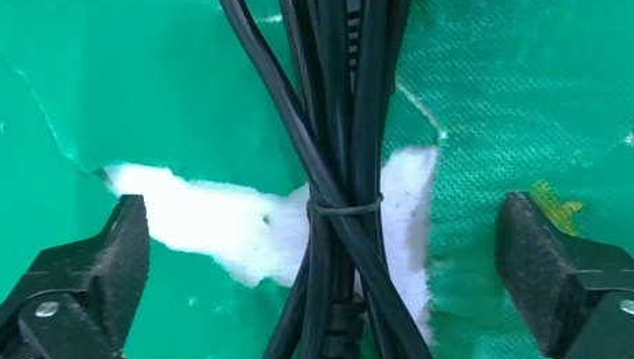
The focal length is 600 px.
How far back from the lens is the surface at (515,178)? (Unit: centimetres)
Approx. 17 cm.

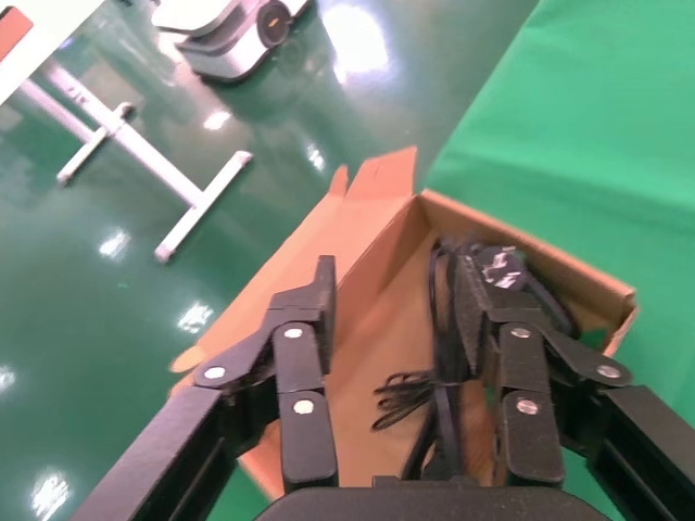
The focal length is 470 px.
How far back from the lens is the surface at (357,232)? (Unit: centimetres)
Approx. 42 cm.

